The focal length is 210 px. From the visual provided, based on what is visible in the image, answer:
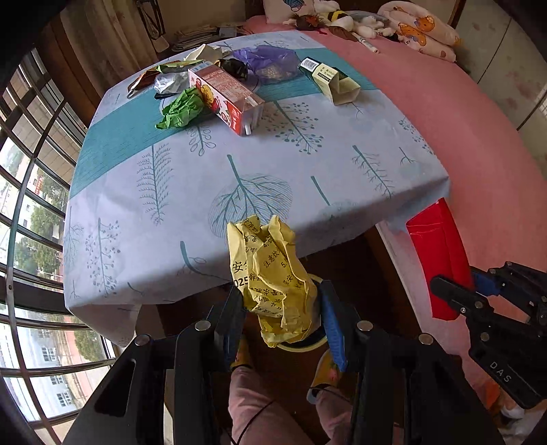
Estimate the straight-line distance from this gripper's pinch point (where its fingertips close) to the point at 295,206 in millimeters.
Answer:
113

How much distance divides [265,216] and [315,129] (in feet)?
0.48

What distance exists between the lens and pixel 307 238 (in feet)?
0.73

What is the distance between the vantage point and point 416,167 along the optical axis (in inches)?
9.80

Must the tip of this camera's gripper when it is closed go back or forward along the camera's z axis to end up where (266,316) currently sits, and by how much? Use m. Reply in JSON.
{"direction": "back", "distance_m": 0.033}

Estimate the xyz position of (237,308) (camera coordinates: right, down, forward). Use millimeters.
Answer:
(-21, 33, 89)

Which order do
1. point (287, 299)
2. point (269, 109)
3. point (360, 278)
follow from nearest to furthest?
1. point (287, 299)
2. point (269, 109)
3. point (360, 278)

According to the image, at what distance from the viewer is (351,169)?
0.24m

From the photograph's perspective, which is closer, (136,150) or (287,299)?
(287,299)

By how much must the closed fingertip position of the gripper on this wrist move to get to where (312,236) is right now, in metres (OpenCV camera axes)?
(0.031, -0.031, 0.094)

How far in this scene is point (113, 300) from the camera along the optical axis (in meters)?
0.19

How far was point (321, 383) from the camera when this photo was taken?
630 mm

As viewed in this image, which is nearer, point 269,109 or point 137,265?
point 137,265

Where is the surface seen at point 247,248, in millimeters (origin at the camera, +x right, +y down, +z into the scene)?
(-19, 8, 109)

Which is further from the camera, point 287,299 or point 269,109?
point 269,109

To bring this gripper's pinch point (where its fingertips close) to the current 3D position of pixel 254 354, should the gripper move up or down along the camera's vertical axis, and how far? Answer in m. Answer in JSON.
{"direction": "down", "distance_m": 0.449}

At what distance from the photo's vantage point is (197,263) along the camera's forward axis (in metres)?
0.20

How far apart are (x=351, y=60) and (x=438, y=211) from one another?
33.51 inches

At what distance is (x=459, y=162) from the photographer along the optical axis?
0.41 metres

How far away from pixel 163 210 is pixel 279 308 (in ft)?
0.66

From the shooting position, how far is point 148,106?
30.0 cm

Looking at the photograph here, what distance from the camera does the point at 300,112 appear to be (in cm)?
27.6

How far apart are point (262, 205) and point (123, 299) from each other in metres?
0.20

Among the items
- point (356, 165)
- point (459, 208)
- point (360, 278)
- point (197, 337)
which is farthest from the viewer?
point (360, 278)

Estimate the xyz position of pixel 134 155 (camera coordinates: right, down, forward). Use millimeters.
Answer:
(-234, -122, 255)

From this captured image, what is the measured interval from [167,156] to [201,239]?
142 mm

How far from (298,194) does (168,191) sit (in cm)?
15.9
